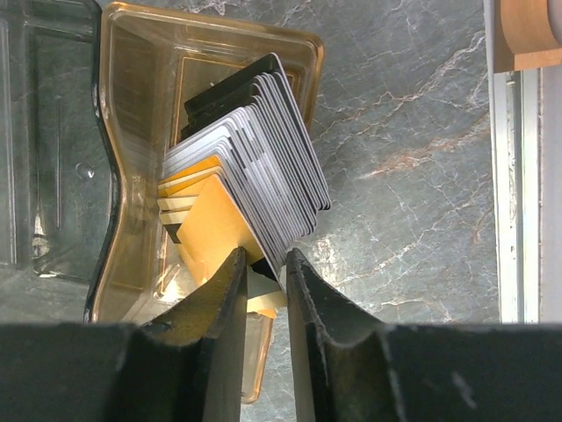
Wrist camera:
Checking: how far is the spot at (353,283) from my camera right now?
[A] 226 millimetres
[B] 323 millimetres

[A]

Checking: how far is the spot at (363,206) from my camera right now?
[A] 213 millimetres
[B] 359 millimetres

[A]

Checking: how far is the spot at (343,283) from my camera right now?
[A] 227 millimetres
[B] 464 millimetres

[A]

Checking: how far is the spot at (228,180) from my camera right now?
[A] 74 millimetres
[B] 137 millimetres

[B]

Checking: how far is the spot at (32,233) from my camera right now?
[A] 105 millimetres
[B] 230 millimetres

[B]

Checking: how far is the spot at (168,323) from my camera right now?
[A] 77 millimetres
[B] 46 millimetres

[A]

